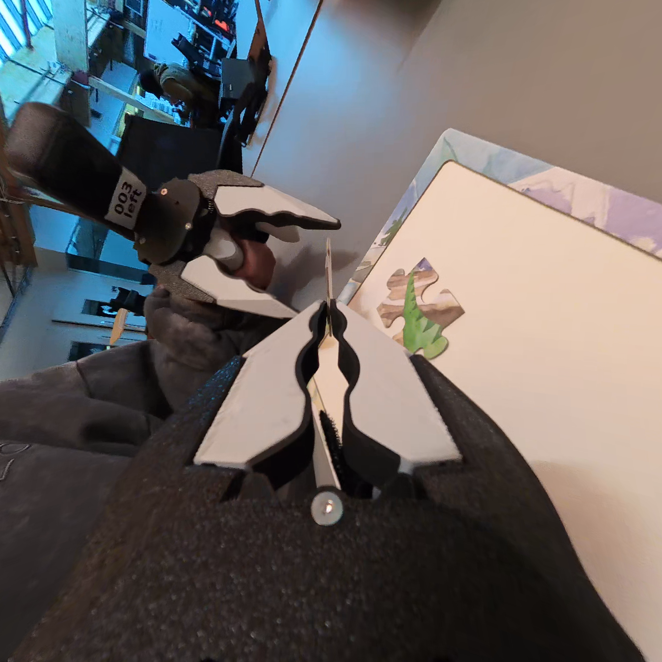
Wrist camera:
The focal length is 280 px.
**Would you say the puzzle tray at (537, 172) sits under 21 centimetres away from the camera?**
yep

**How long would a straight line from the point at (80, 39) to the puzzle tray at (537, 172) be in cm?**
753.7

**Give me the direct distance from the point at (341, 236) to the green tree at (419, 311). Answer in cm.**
11.8

